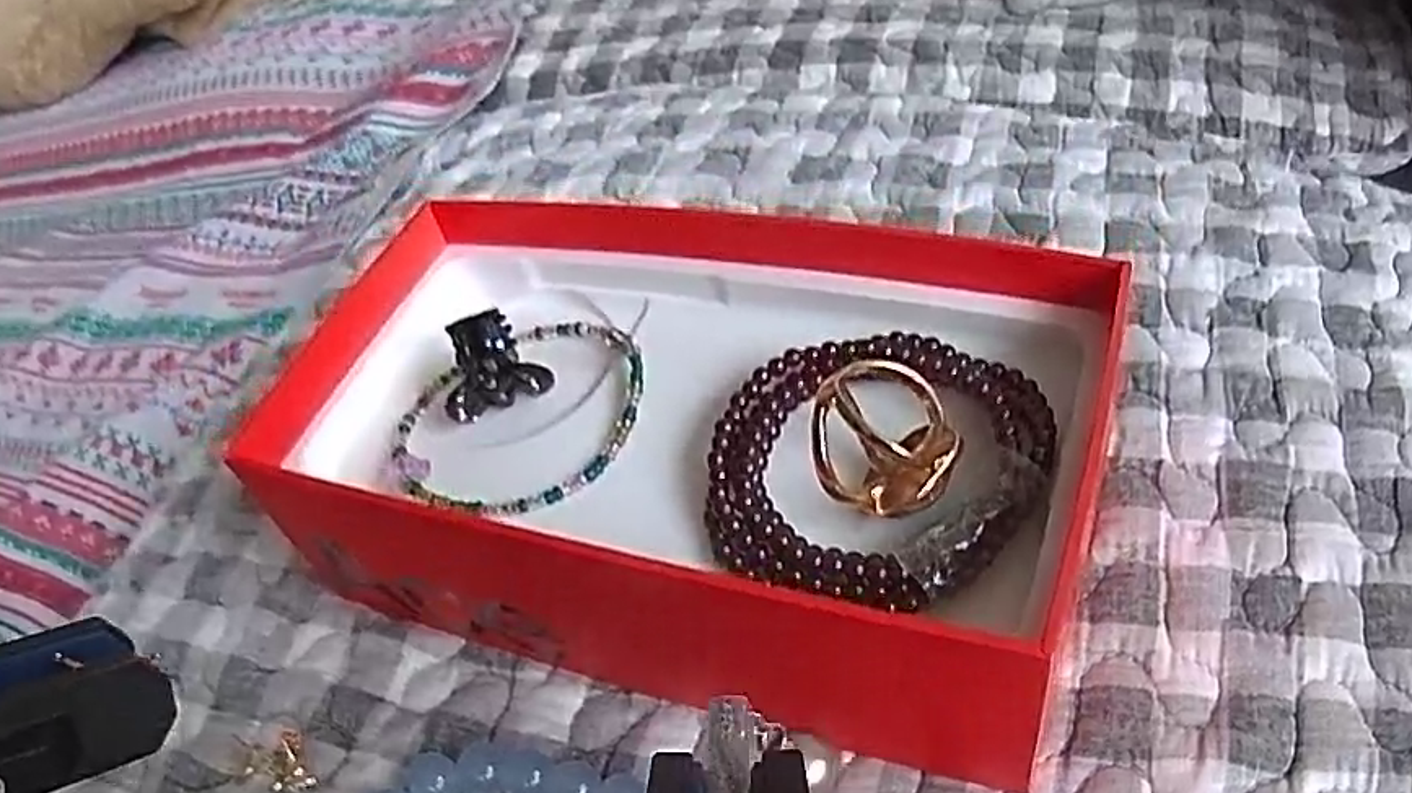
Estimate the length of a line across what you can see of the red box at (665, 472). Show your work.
Actual span ≈ 10.8 cm
Endpoints: (613, 681), (730, 213)
Apparent span = √((730 - 613)² + (681 - 213)²) = 482 px
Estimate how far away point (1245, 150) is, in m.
0.327
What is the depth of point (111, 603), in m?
0.273
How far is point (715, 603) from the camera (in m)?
0.164
